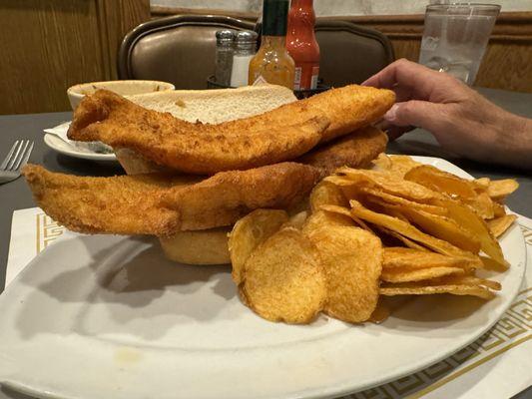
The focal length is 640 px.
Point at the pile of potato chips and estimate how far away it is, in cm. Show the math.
Location: (371, 242)
Endpoints: (234, 272), (511, 214)
Size in pixels = sqrt((511 - 234)^2 + (272 - 214)^2) = 283 px
Actual size ≈ 17.7 cm
Depth = focal length * actual size / size in pixels = 640 * 17.7 / 283 = 40.0 cm
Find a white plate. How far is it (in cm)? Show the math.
Location: (70, 148)
Endpoints: (45, 134), (115, 162)
Size in pixels = sqrt((115 - 45)^2 + (162 - 134)^2) = 75 px
Actual size ≈ 7.2 cm
Depth = focal length * actual size / size in pixels = 640 * 7.2 / 75 = 61.4 cm
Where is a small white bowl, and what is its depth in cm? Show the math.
Location: (116, 88)
Endpoints: (67, 93), (172, 84)
Size in pixels = sqrt((172 - 67)^2 + (93 - 84)^2) = 105 px
Actual size ≈ 11.2 cm
Depth = focal length * actual size / size in pixels = 640 * 11.2 / 105 = 68.3 cm
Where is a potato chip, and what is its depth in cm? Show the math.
Location: (407, 230)
Endpoints: (349, 202), (480, 262)
Size in pixels = sqrt((480 - 349)^2 + (262 - 202)^2) = 144 px
Actual size ≈ 8.9 cm
Depth = focal length * actual size / size in pixels = 640 * 8.9 / 144 = 39.6 cm
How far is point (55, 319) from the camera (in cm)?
36.4
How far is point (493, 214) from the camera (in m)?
0.452
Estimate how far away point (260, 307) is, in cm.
38.3
